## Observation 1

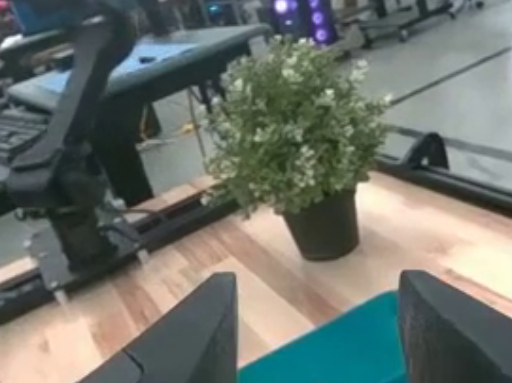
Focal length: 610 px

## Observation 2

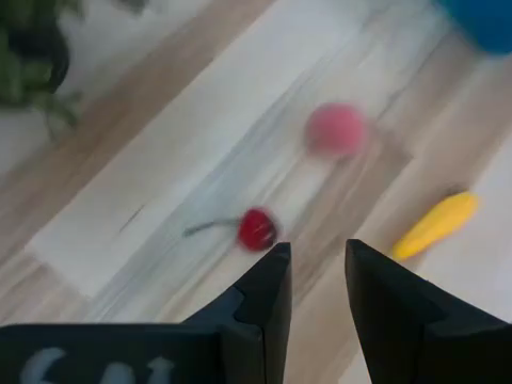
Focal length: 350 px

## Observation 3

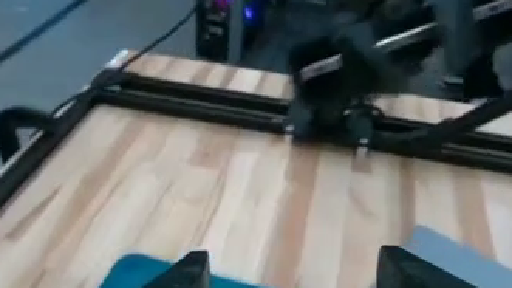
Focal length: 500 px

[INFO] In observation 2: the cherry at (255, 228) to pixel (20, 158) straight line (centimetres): 12.9
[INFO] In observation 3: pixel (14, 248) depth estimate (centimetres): 53.7
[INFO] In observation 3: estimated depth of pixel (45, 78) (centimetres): 249.0
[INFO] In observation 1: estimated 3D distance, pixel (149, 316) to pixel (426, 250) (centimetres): 29.0
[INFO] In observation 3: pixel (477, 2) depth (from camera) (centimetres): 39.2
